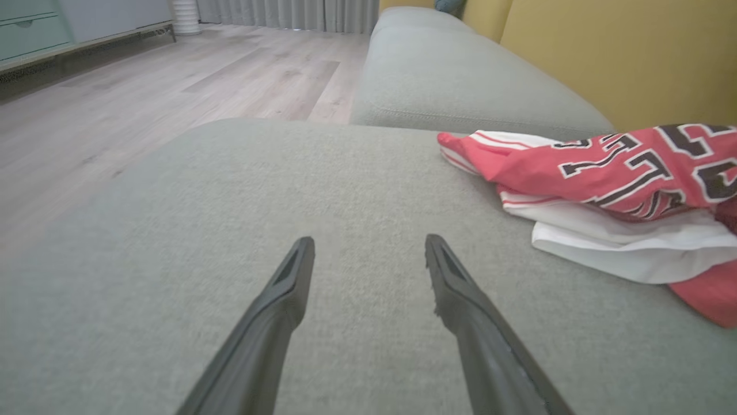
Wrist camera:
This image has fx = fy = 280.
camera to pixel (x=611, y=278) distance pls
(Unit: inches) 7.4 inches
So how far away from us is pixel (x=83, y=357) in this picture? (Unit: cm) 14.3 centimetres
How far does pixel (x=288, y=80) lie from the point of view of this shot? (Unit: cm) 170.2 centimetres
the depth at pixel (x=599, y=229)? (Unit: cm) 20.8 centimetres
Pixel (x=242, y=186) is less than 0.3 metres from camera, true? yes
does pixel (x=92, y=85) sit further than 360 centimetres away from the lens no
